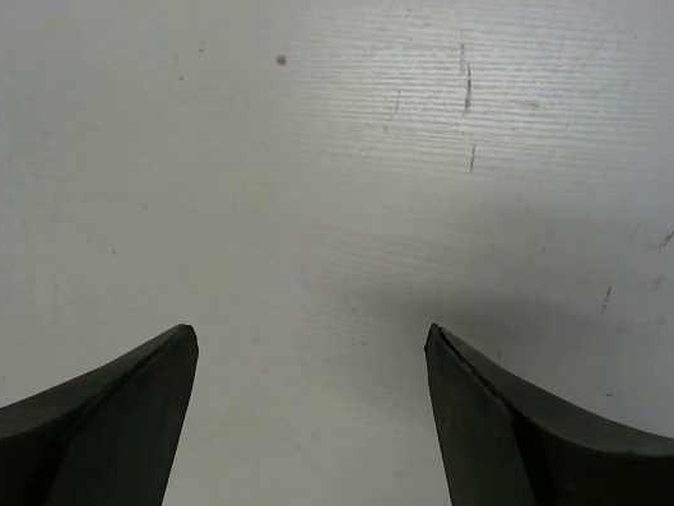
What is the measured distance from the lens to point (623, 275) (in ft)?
0.86

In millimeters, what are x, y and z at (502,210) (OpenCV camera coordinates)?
(91, -23, 276)

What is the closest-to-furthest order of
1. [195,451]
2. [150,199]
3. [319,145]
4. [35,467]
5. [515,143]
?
[35,467]
[515,143]
[319,145]
[150,199]
[195,451]

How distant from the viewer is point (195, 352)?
0.498 ft

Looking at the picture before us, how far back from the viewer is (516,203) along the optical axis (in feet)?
0.90

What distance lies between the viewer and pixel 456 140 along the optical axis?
27.8cm

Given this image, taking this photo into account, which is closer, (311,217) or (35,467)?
(35,467)

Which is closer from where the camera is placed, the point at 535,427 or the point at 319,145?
the point at 535,427

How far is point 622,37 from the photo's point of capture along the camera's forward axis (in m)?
0.25

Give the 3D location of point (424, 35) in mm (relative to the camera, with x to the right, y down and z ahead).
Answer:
(47, -117, 275)

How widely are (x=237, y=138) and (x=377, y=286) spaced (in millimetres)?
129

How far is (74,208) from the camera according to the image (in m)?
0.37

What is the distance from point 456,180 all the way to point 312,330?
131 mm

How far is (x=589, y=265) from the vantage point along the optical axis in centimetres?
26.7

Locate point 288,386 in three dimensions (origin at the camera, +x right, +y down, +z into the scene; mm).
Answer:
(-33, 92, 340)

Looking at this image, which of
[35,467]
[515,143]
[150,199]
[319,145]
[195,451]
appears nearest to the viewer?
[35,467]

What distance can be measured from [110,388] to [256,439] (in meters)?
0.29

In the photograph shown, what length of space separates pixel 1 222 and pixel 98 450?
1.299 feet

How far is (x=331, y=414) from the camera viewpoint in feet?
1.09

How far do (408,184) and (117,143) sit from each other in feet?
0.68

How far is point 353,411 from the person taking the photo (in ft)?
1.07

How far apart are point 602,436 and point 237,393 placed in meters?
0.31
